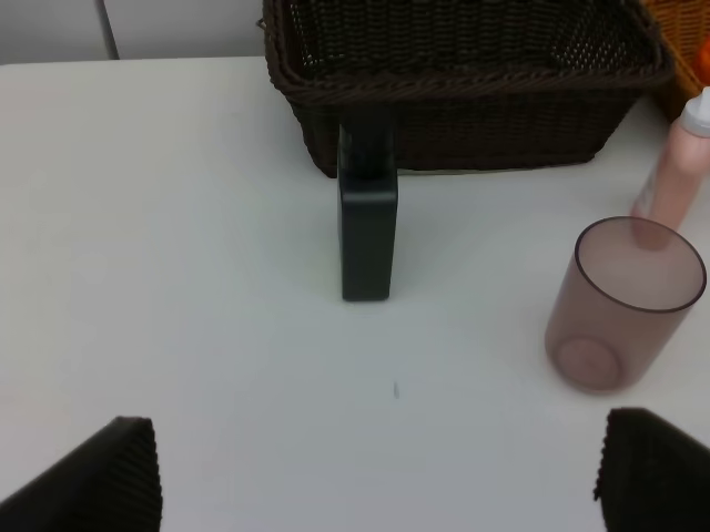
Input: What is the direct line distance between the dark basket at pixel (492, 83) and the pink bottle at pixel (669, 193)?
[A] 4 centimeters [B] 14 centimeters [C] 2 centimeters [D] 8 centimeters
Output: [B] 14 centimeters
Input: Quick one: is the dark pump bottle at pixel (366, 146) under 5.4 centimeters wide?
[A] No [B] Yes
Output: [B] Yes
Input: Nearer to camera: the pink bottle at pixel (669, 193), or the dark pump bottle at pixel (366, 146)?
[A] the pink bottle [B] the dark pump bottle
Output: [B] the dark pump bottle
